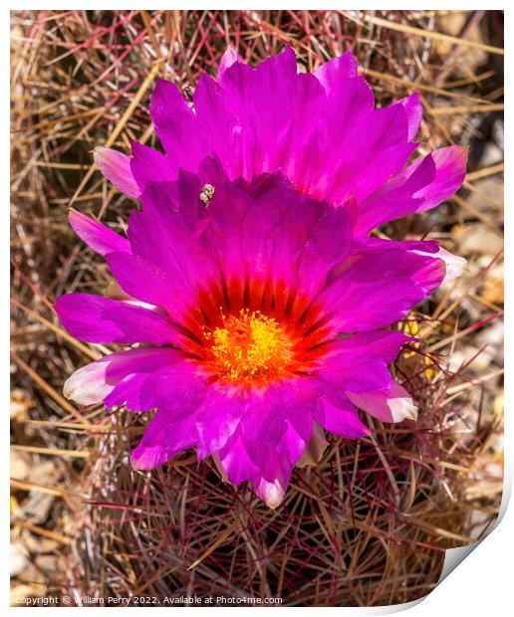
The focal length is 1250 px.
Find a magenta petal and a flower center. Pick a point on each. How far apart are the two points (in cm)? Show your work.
Magenta petal: at (379, 287), depth: about 24.6 cm
Flower center: at (249, 348), depth: about 25.8 cm
Difference in the image plane: about 2.8 cm
Depth difference = 25.8 - 24.6 = 1.2 cm
Straight-line distance = sqrt(difference in the image plane^2 + depth difference^2) = sqrt(2.8^2 + 1.2^2) = 3.0 cm
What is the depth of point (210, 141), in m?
0.254
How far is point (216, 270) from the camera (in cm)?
26.0
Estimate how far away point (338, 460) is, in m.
0.274
